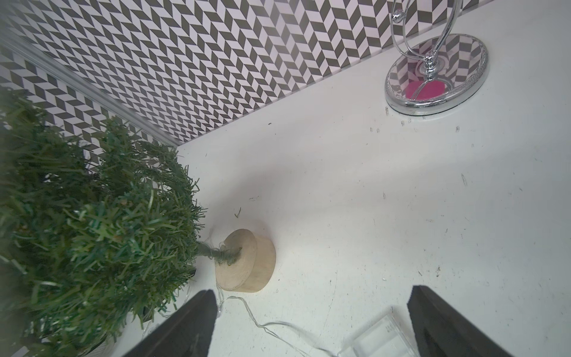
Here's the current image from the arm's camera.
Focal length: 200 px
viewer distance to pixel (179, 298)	408 mm.
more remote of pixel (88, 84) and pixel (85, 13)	Pixel (88, 84).
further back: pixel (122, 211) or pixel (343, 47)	Pixel (343, 47).
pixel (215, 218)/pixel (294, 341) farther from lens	Pixel (215, 218).
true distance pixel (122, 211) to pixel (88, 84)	802 mm.
